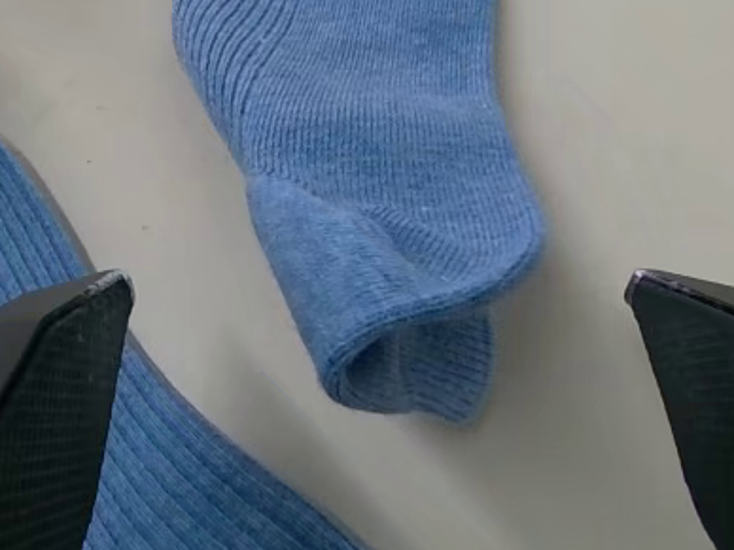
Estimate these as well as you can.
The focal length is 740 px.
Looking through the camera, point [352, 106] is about 135 millimetres away.
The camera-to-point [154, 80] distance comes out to 169 millimetres.
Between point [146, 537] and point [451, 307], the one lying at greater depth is point [146, 537].
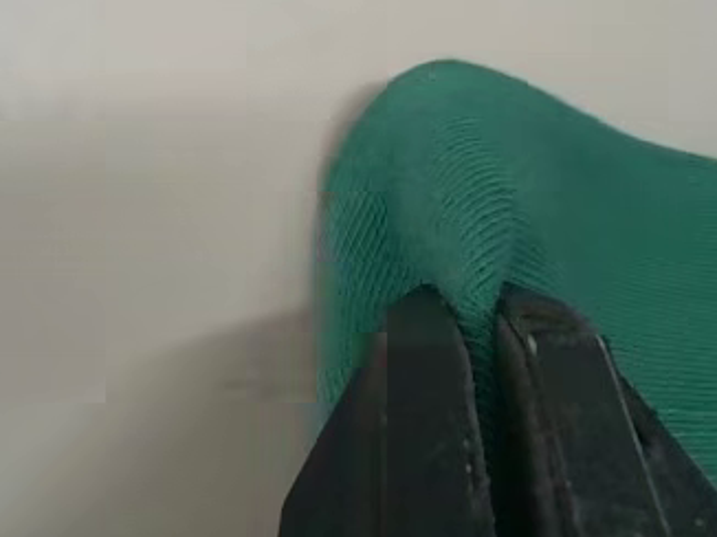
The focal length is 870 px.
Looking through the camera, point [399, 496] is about 62 millimetres away.
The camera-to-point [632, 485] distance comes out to 63 millimetres.
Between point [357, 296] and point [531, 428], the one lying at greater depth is point [357, 296].
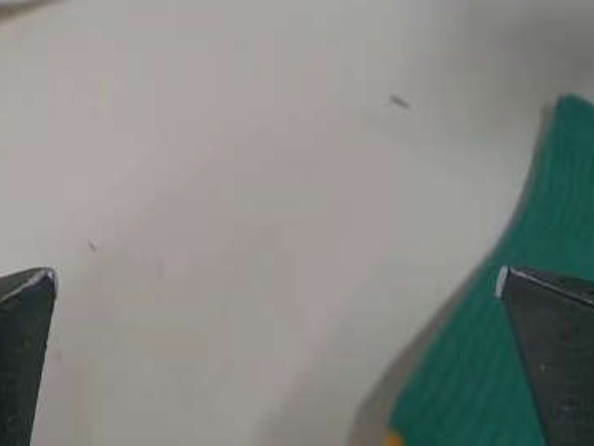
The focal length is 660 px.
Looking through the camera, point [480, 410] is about 154 millimetres away.
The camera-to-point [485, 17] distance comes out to 279 millimetres.
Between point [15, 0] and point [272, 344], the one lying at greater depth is point [15, 0].
